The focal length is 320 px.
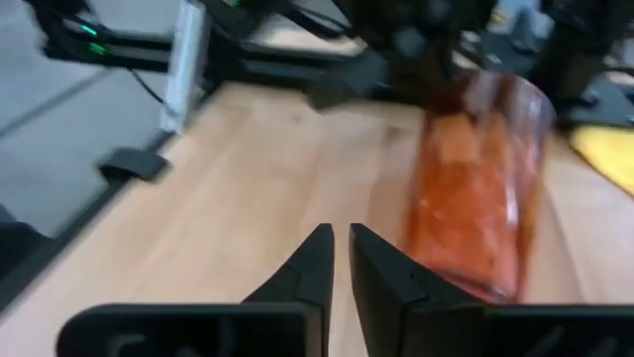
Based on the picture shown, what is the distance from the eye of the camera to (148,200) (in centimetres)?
25.3

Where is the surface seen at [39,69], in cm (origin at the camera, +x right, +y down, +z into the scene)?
(-183.5, -73.6, 212.4)

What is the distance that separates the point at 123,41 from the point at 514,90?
48.1 cm

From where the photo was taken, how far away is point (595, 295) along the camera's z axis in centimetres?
19.5

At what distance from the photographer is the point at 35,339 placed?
0.178 m

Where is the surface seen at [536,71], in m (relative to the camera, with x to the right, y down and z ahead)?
(0.216, -0.106, 0.311)

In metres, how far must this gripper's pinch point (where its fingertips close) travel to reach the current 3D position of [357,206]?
0.140

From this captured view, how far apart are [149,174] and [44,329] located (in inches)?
4.93

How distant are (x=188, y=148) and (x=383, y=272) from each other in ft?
0.884

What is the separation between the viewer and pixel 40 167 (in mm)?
1431

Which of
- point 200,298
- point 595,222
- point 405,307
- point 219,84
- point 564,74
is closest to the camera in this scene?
point 405,307

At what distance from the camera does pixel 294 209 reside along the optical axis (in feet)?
0.806

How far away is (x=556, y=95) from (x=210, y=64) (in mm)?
366

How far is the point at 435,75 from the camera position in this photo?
235 mm

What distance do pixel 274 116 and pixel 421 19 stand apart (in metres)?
0.171

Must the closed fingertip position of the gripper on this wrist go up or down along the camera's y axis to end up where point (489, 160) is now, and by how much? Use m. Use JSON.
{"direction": "up", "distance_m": 0.030}

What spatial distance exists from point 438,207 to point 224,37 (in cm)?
30.0

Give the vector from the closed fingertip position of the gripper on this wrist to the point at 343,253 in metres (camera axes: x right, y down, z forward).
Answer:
(0.009, 0.031, 0.108)

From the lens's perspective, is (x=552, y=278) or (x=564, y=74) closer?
(x=552, y=278)

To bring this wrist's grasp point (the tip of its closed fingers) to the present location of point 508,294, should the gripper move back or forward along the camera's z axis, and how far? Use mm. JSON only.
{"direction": "forward", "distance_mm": 47}

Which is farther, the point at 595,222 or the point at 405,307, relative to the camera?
the point at 595,222

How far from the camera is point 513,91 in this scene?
0.205 m

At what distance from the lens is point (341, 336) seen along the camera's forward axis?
0.179m

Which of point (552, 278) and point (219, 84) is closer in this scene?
point (552, 278)

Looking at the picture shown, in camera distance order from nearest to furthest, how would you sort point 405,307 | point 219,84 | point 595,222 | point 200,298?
point 405,307, point 200,298, point 595,222, point 219,84

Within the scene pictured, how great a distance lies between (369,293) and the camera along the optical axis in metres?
0.083

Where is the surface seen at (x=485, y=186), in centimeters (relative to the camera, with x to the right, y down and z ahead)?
(9.6, 0.4, 17.9)
